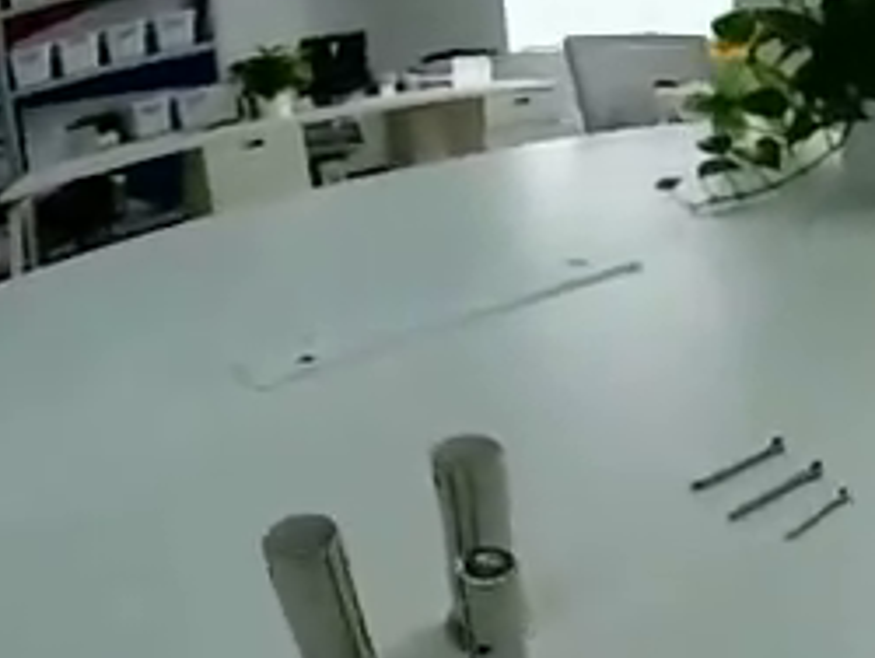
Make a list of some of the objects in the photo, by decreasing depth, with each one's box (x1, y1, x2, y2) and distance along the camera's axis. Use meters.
1. white storage bin: [126, 94, 175, 140]; 4.394 m
2. white storage bin: [56, 28, 102, 77]; 3.967 m
3. potted green plant: [231, 46, 308, 119]; 3.032 m
4. white desk: [0, 80, 553, 273]; 2.742 m
5. gray office chair: [564, 35, 710, 133]; 1.622 m
6. silver metal cylinder: [430, 434, 514, 651]; 0.189 m

